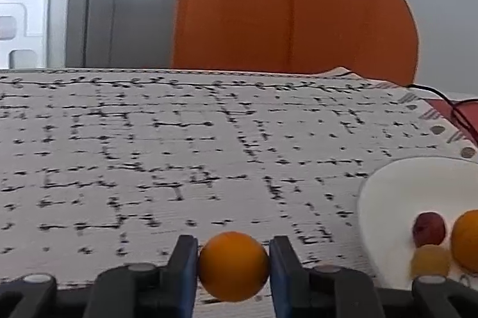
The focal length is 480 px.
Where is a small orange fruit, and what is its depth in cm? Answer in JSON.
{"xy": [232, 260], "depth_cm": 12.8}
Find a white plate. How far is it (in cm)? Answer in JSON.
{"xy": [409, 187], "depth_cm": 31.6}
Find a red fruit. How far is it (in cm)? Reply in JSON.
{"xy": [427, 231], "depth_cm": 28.9}
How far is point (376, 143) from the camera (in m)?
0.428
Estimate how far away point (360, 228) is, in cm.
25.1
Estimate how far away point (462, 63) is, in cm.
107.7
